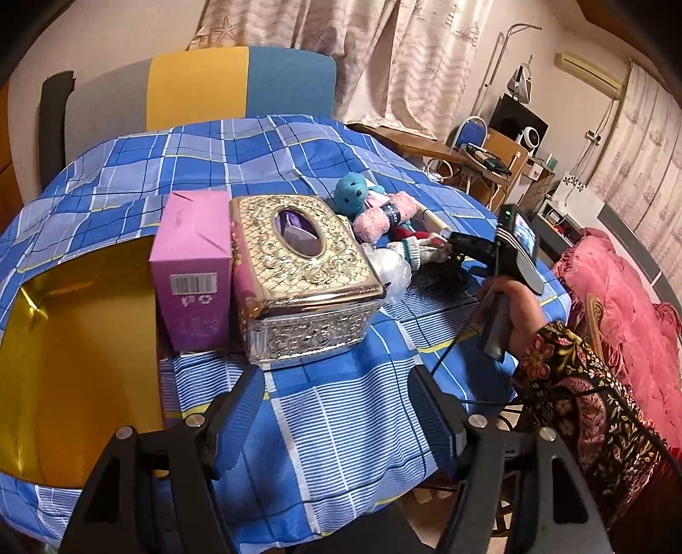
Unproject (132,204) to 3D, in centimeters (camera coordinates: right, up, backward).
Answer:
(-39.8, 18.3, -37.7)

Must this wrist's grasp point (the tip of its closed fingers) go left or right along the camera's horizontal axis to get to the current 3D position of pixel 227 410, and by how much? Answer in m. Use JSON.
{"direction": "left", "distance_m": 0.037}

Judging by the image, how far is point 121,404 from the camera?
180 millimetres

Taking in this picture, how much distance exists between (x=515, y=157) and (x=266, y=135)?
202.5cm

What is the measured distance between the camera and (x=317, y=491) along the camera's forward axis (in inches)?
6.95

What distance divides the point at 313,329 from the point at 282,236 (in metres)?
0.087

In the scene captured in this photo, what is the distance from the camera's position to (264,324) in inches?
7.27

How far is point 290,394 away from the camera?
235mm

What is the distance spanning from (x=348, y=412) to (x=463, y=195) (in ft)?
2.667

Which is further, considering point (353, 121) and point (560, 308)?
point (353, 121)

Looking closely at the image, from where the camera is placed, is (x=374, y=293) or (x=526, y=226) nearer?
(x=374, y=293)

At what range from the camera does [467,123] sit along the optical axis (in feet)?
4.914

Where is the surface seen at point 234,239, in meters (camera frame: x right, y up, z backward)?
(-0.089, 0.051, -0.216)

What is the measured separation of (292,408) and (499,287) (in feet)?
0.903

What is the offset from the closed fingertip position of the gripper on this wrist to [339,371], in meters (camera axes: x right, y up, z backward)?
(0.005, -0.042, -0.134)

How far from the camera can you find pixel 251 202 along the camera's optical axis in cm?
25.6

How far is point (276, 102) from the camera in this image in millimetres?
791

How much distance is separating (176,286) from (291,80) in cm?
103.2

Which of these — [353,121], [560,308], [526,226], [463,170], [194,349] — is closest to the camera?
[194,349]

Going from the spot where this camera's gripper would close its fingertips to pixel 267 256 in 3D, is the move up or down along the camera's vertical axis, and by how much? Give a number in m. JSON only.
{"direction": "up", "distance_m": 0.067}

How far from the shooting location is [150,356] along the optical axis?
222 mm

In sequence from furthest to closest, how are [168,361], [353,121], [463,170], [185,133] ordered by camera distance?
[463,170] → [353,121] → [185,133] → [168,361]

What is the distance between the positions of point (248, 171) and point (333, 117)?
2.440ft

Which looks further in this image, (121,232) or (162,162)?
(162,162)

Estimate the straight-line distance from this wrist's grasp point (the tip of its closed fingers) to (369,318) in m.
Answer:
0.113

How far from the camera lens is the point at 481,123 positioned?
1524 millimetres

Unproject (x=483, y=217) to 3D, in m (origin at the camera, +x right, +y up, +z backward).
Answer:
(0.446, 0.243, -0.676)
